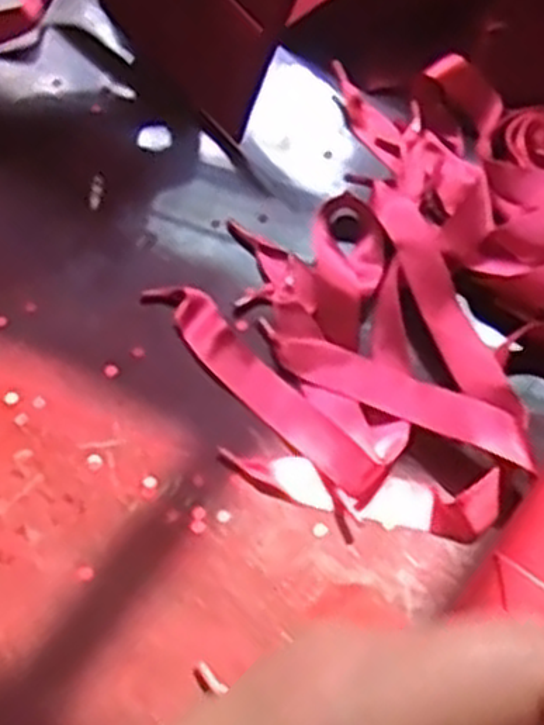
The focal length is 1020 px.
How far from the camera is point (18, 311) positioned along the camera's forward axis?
0.492 metres

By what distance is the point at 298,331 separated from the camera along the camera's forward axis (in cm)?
47.4

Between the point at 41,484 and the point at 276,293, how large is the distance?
0.449 feet

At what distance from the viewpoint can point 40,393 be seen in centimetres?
46.9

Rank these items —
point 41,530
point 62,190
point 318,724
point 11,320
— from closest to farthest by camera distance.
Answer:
point 318,724
point 41,530
point 11,320
point 62,190

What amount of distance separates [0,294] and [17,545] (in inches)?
5.00

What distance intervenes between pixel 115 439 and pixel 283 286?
4.15 inches

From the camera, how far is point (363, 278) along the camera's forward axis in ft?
1.584

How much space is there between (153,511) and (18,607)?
6.5 cm

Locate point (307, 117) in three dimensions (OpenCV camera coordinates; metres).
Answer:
(0.026, -0.181, 0.738)

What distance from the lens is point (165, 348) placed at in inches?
18.75

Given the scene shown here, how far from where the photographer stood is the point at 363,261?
0.495m

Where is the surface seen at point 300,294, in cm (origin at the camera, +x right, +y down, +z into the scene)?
(1.3, -3.2, 47.9)

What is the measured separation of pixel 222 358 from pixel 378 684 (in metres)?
0.293

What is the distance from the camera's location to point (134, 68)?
64.5 cm

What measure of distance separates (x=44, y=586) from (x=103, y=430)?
2.79 inches

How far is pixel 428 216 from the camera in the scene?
49.5 centimetres

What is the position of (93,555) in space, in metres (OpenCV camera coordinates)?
(-0.074, 0.079, 0.434)

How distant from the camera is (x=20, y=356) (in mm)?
479

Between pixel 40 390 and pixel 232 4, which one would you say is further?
pixel 232 4

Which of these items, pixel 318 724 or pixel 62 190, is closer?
pixel 318 724

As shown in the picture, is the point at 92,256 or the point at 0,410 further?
the point at 92,256

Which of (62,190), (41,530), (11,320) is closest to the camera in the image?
(41,530)
